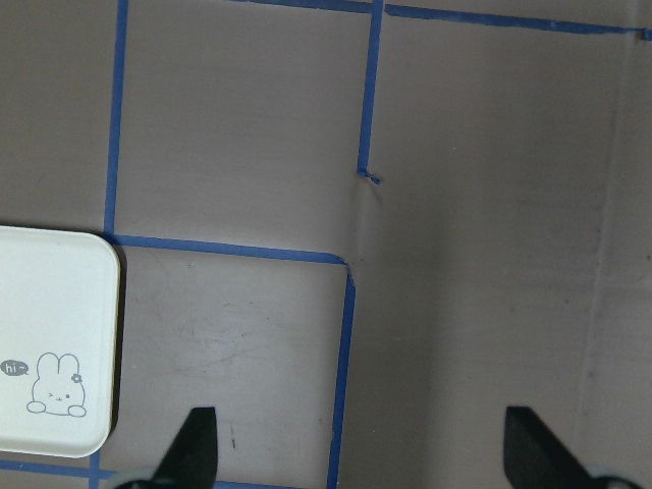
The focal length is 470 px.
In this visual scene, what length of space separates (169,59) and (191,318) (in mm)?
252

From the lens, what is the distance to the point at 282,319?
46.9 cm

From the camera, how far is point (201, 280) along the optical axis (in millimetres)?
467

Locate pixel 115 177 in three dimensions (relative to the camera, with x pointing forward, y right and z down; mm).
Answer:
(461, -208, -67)

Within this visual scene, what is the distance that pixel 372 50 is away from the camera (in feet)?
1.479

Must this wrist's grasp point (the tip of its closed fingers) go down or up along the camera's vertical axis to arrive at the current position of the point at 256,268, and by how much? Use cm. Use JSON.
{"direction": "up", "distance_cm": 3.6}

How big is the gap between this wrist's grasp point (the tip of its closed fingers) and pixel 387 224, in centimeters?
31.5

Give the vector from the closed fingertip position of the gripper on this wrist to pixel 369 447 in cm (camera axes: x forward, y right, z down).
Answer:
(31.7, 2.9, 14.6)

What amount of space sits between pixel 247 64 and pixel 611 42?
35.0 cm

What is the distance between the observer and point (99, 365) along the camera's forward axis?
471mm

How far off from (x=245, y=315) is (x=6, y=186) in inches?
10.43

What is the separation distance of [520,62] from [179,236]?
369mm

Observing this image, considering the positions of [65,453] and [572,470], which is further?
[65,453]

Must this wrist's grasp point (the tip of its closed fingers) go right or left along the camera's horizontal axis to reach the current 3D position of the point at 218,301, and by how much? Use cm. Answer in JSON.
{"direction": "left", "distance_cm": 12.2}

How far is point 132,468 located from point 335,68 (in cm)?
44.7

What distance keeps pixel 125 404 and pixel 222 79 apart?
0.336 meters

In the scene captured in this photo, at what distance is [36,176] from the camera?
1.511 feet

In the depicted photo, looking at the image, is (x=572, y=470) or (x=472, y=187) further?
(x=472, y=187)

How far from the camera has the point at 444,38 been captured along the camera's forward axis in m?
0.450

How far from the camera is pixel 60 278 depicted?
1.528 ft

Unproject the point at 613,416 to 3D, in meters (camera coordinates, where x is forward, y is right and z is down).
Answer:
(0.475, 0.288, 0.171)

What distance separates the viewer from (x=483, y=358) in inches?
18.53

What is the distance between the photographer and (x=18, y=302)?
0.468 m

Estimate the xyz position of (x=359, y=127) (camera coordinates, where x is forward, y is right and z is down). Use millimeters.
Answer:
(456, 29, -115)

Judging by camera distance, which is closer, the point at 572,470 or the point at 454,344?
the point at 572,470
